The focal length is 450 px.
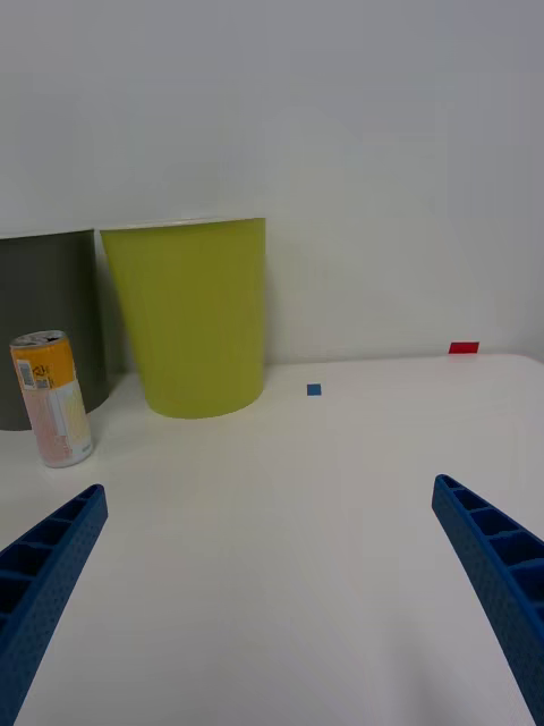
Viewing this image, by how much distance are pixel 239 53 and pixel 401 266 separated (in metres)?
0.354

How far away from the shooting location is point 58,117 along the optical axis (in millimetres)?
584

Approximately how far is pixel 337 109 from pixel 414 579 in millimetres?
554

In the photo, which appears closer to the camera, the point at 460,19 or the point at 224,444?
the point at 224,444

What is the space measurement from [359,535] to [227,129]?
0.524 metres

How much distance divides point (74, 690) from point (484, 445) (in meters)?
0.402

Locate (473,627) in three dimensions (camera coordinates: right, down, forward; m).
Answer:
(0.122, 0.159, 0.266)

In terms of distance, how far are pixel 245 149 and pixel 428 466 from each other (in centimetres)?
46.4

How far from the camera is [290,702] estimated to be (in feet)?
0.762

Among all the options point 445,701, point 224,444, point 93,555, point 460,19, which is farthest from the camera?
point 460,19

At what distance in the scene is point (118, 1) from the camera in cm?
53.6

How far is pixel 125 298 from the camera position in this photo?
0.516m

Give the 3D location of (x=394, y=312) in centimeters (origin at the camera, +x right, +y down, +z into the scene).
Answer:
(19.2, -7.9, 68.5)

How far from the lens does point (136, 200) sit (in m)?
0.625

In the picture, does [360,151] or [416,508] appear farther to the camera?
[360,151]

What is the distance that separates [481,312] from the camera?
26.94 inches

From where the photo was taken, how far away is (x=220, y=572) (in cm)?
31.8

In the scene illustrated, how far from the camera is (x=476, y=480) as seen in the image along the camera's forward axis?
0.400 metres

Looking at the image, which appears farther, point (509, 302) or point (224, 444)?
point (509, 302)

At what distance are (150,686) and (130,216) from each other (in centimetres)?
56.8

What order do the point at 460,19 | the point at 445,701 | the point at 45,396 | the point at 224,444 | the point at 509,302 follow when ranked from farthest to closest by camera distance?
the point at 509,302
the point at 460,19
the point at 224,444
the point at 45,396
the point at 445,701

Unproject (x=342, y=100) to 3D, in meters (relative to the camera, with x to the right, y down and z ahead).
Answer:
(0.094, -0.343, 0.574)

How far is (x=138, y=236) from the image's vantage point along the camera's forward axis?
0.462m
